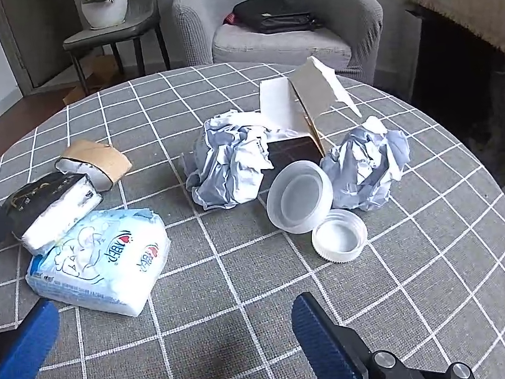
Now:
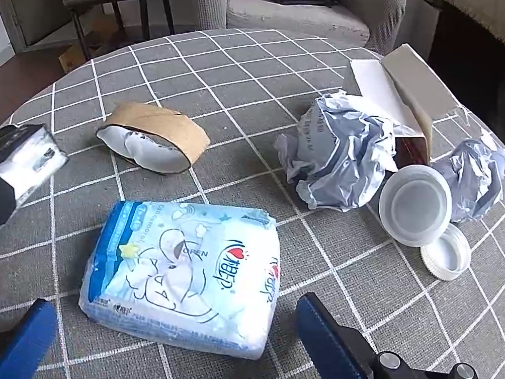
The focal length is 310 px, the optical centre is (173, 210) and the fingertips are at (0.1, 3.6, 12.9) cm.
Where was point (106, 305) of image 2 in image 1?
[40, 277]
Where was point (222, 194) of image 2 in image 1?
[139, 204]
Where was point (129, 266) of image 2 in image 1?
[56, 251]
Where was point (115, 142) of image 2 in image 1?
[69, 171]
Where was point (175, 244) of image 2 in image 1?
[87, 236]
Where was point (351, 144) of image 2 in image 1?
[222, 151]
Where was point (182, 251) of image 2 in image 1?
[90, 240]
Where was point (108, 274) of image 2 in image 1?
[44, 257]
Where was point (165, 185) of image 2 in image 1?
[101, 201]
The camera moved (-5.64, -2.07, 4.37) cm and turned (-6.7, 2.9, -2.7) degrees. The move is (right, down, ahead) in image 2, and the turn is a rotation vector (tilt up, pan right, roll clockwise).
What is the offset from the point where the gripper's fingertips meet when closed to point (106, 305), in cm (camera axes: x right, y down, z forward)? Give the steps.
Same point in image 1: (40, 277)
Lens distortion: too large to triangulate
Depth ≈ 11.0 cm
Right of the camera ≈ -2.5 cm
Down from the camera ≈ 3.6 cm
From the fingertips = (right, down, depth) - fingertips = (-2.5, 3.6, 11.0) - (0.1, 3.6, 12.9) = (-2.6, 0.0, -1.9) cm
If I closed now, would that point be between the fingertips? maybe
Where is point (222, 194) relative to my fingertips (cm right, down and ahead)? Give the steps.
Same point in image 1: (139, 204)
Lens distortion: small
Corrected for the turn = (139, 204) rotated by (6.7, -2.9, 2.7) degrees = (124, 165)
Shift in x = 124 - 222 = -98 px
Pixels from centre = 124 - 173 = -49 px
Depth = (focal length * move right - pixels from centre * move ahead) / shift = (310 * (-5.64) - (-49) * 4.37) / (-98) = (-1748.4 - (-214.13)) / (-98) = -1534.27 / (-98) = 15.7 cm
Right of the camera = (x - centre x) * depth / focal length = (222 - 173) * 15.7 / 310 = 2.5 cm
Down from the camera = (y - centre y) * depth / focal length = (194 - 210) * 15.7 / 310 = -0.8 cm
From the fingertips = (right, down, depth) - fingertips = (2.5, -0.8, 15.7) - (0.1, 3.6, 12.9) = (2.4, -4.4, 2.8) cm
If I closed now, would that point be between the fingertips? no
